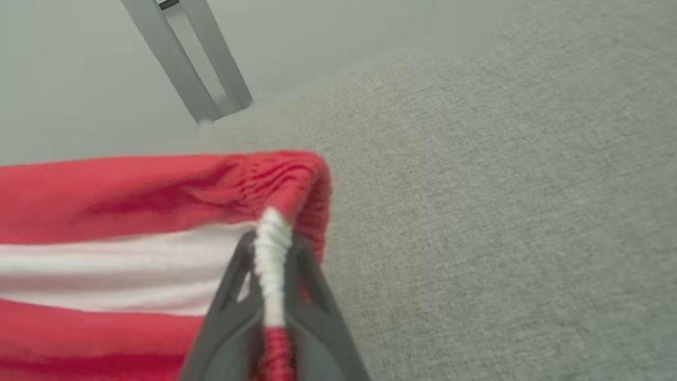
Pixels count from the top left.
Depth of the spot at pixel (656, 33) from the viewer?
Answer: 0.241 meters
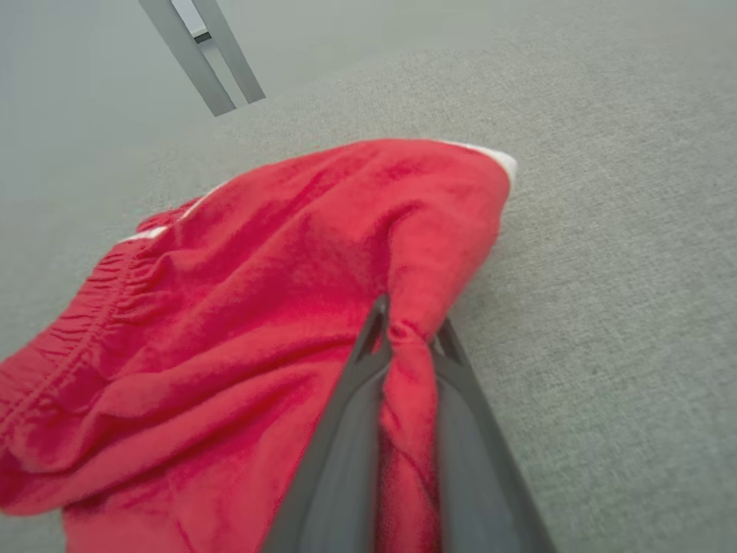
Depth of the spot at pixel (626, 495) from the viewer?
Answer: 0.091 meters
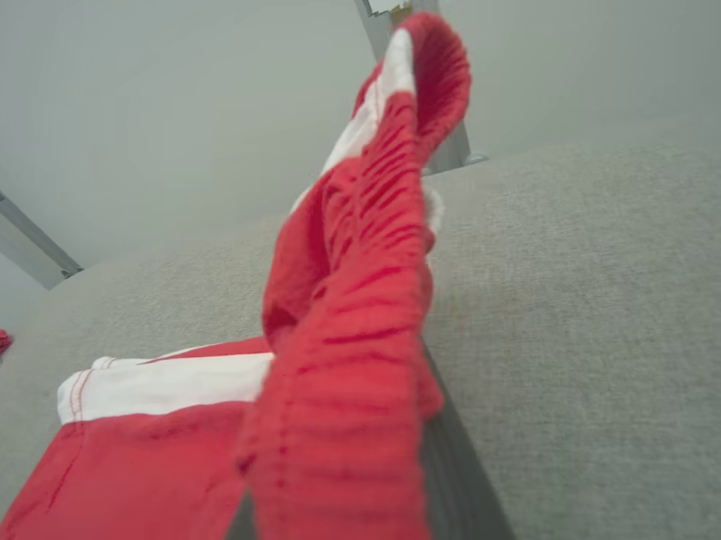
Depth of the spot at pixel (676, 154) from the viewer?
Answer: 0.214 meters
